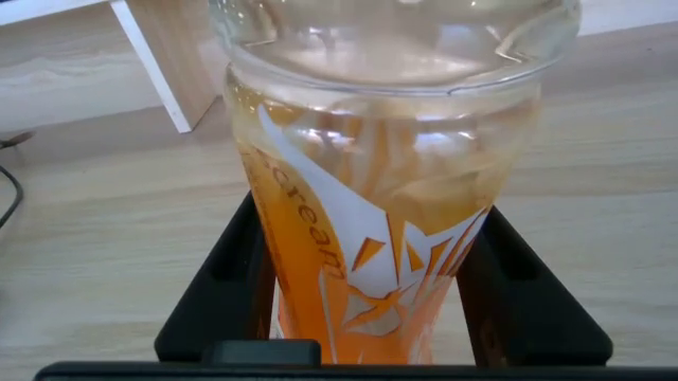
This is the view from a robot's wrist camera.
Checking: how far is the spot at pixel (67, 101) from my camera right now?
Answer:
56.2 cm
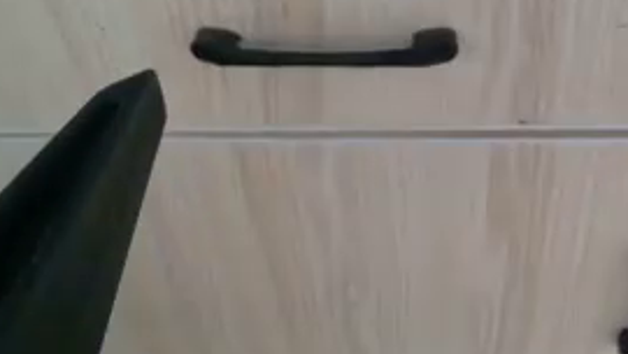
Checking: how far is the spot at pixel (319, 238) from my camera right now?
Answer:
51.2 cm
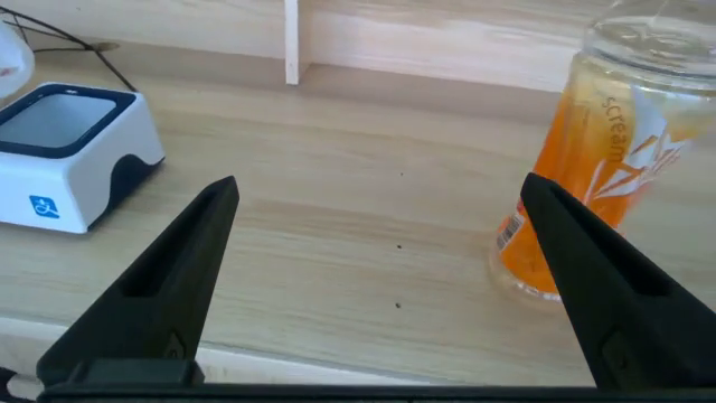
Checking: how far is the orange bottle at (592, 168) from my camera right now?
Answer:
19.0 cm
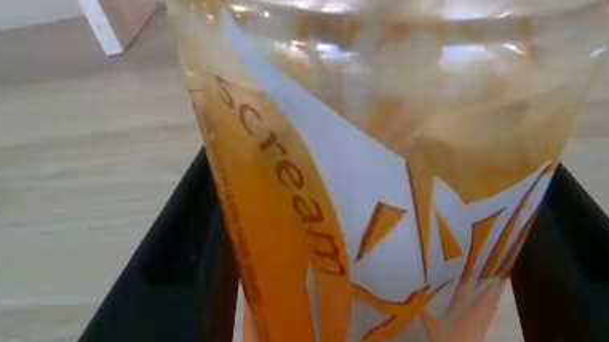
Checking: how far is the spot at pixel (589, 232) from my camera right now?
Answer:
8.9 cm
